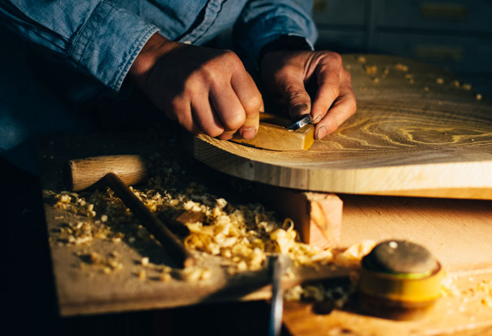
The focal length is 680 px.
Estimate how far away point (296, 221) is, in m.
0.854
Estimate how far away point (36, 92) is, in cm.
117.6
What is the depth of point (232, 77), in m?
0.941
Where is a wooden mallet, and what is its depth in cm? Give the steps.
Location: (119, 184)
Edges: (78, 159), (194, 260)
Apparent span = sqrt((194 - 78)**2 + (260 - 159)**2) = 154 px
Actual span ~ 21.2 cm
Depth = focal length * actual span / apparent span = 680 * 21.2 / 154 = 93.6 cm
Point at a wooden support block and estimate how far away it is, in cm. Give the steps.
Location: (308, 213)
Edges: (257, 184), (340, 232)
Apparent span = sqrt((340 - 257)**2 + (232 - 184)**2) = 96 px
Actual span ~ 11.7 cm
Depth = focal length * actual span / apparent span = 680 * 11.7 / 96 = 82.9 cm
